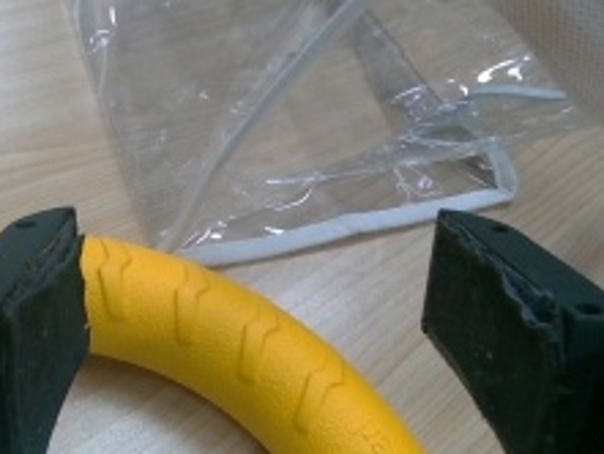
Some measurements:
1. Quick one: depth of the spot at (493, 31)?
46.7 cm
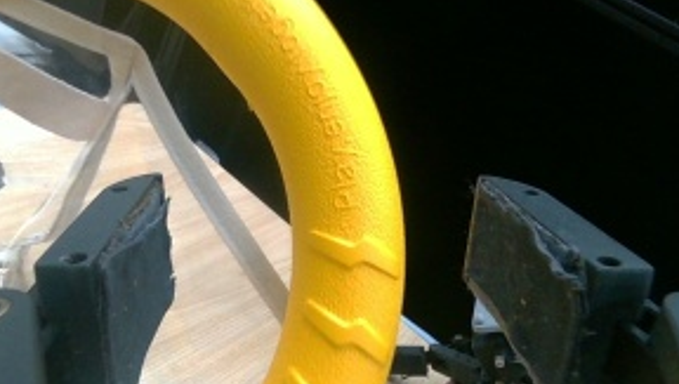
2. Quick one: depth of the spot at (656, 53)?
96.8 cm
